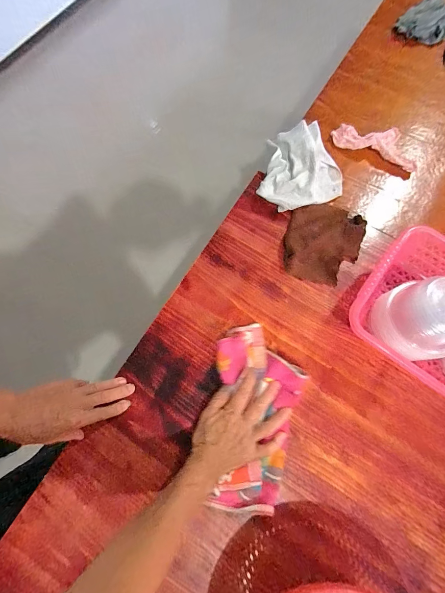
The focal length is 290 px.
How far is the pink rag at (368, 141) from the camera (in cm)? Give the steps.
Opposite edges: (330, 133), (416, 164)
Real size ≈ 18.2 cm
Size in pixels = √((416 - 330)² + (164 - 133)²) = 91 px
Distance = focal length · real size / size in pixels = 290 · 18.2 / 91 = 58.0 cm
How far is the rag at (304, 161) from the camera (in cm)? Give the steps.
Opposite edges: (302, 120), (302, 207)
Real size ≈ 16.5 cm
Size in pixels = 207 - 120 = 87 px
Distance = focal length · real size / size in pixels = 290 · 16.5 / 87 = 55.0 cm
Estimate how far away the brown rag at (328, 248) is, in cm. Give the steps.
Opposite edges: (332, 204), (309, 281)
Real size ≈ 14.1 cm
Size in pixels = √((332 - 309)² + (281 - 204)²) = 80 px
Distance = focal length · real size / size in pixels = 290 · 14.1 / 80 = 51.1 cm
